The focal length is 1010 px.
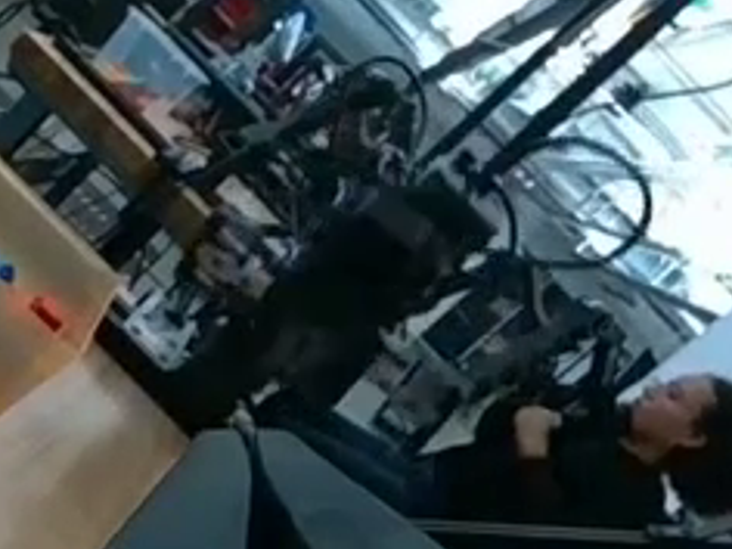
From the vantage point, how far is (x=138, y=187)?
1759mm

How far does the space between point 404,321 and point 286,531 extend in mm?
539

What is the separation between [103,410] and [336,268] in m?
0.19

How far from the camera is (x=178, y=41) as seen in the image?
213.3 cm

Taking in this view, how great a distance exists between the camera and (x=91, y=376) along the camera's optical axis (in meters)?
0.68

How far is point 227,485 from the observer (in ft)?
0.29

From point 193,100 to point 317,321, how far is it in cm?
174.6

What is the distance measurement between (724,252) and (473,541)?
4.63 metres

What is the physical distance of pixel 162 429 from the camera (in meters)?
0.72

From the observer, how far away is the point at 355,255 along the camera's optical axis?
1.966 ft

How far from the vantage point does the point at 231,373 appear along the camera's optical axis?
768mm

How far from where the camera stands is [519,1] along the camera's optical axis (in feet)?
15.77

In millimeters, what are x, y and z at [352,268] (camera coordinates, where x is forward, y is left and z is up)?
(600, 11, 3)

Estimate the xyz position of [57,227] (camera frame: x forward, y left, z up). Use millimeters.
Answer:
(663, 210, 32)

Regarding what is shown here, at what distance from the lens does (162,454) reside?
2.237ft

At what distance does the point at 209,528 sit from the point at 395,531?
0.048 feet

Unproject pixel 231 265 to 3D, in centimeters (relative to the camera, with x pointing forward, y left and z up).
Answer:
(61.1, 8.4, 0.6)

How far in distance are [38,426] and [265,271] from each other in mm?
162
